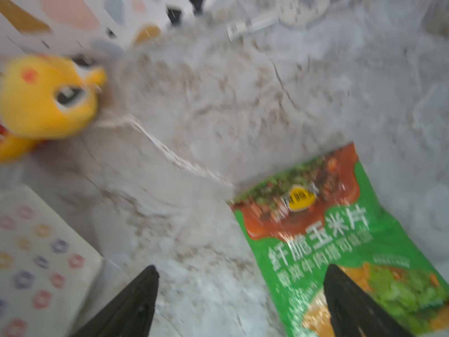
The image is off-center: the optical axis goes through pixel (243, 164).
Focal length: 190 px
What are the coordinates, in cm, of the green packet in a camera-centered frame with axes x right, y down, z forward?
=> 6.1, 4.2, 15.9
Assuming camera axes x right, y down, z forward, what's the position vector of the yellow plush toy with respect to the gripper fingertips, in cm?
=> -22.4, -11.8, 12.2
